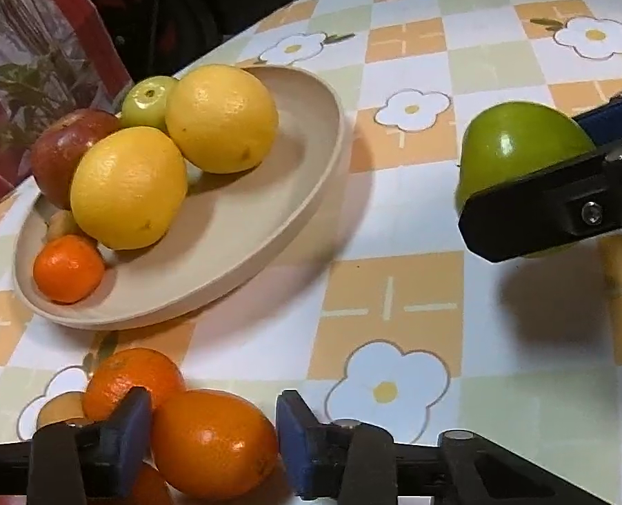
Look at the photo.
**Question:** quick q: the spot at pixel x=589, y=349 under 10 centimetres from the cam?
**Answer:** no

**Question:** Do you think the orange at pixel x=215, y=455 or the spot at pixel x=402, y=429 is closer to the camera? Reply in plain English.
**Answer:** It looks like the orange at pixel x=215, y=455 is nearer.

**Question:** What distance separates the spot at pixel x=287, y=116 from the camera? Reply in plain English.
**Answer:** 32.0 centimetres, roughly.

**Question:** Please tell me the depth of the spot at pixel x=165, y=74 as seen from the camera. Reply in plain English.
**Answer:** Maybe 132.8 centimetres.

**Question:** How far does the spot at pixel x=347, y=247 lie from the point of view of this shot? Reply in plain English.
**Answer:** Maybe 24.6 centimetres.

